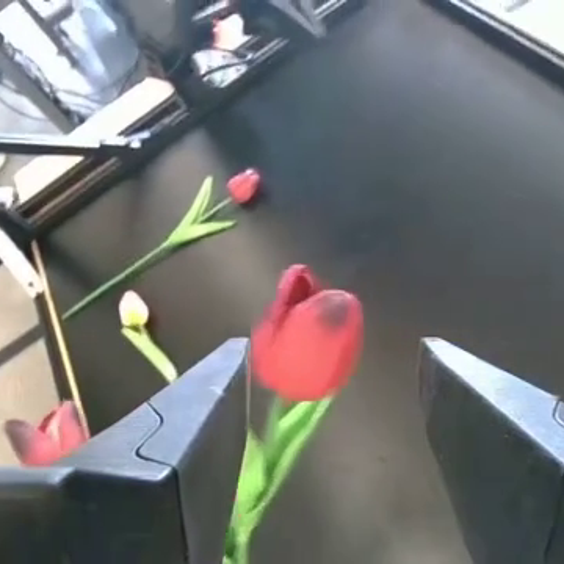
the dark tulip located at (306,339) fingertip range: 2.6 inches
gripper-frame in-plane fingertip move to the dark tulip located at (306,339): 0.3 inches left and 1.0 inches down
